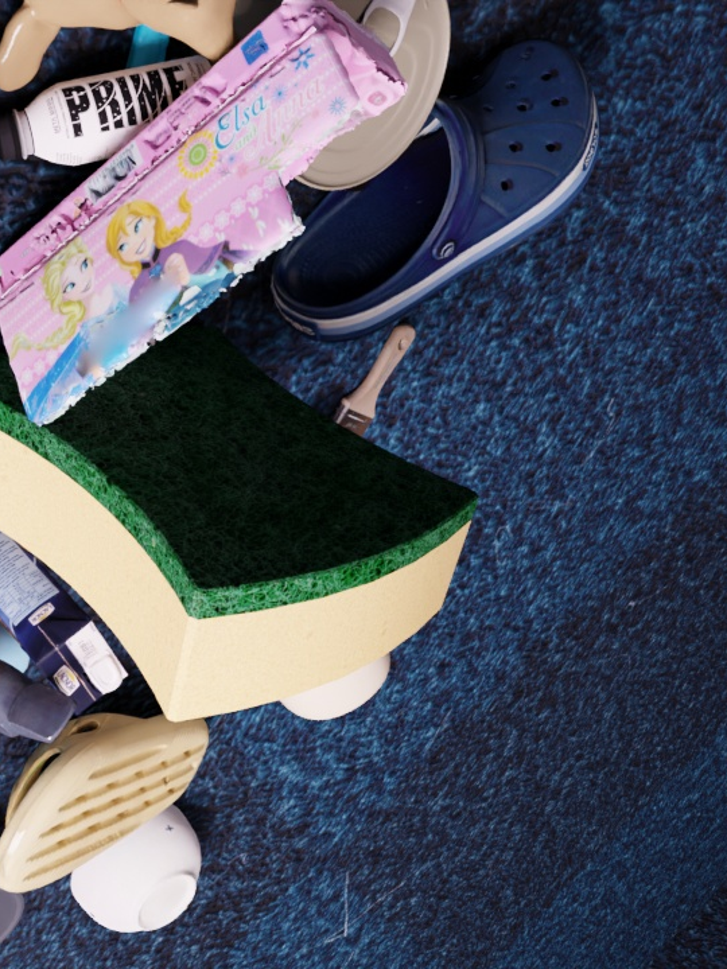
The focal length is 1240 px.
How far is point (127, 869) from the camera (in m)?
0.997
